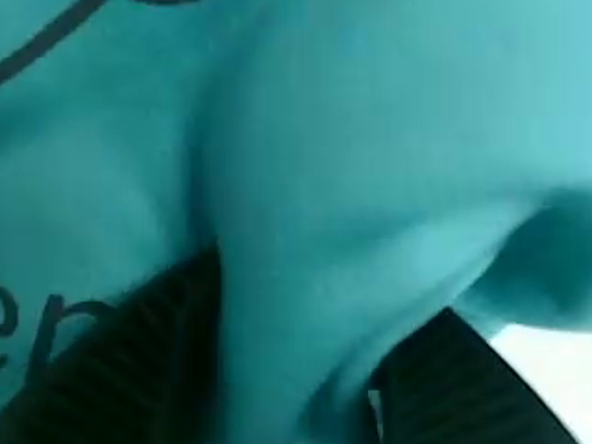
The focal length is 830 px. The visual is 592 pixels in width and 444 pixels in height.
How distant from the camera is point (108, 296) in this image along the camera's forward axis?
0.135 metres

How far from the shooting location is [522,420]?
0.098m

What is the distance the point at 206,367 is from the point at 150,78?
4.3 centimetres

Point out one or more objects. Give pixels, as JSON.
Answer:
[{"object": "teal shirt", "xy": [457, 65]}]

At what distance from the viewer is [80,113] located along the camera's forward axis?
0.126 meters

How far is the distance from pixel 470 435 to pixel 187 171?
0.057 m

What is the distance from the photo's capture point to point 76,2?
0.391 feet

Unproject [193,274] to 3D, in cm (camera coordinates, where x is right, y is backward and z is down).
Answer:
(-1.5, -12.7, 0.8)

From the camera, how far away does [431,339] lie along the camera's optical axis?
4.46 inches

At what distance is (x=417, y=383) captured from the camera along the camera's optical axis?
104 mm

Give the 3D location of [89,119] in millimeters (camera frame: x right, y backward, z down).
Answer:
(-31, -126, -16)

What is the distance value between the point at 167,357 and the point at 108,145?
0.037m

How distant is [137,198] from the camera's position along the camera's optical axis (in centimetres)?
13.0

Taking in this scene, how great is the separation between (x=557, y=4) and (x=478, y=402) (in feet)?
0.170

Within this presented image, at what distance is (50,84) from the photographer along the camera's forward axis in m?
0.124
